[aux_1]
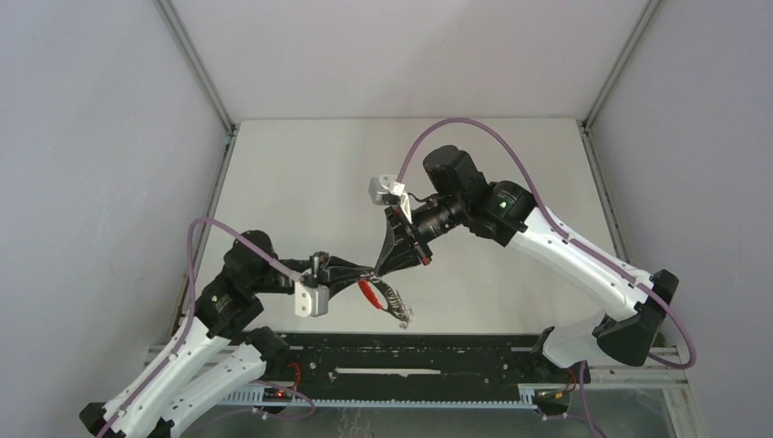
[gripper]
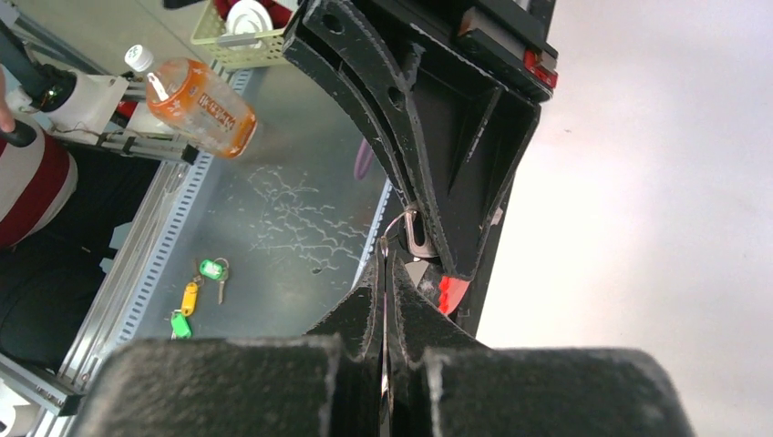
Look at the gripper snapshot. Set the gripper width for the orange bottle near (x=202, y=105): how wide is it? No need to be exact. Around 0.10 m
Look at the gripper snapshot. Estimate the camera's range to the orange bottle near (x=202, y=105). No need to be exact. Around 0.55 m
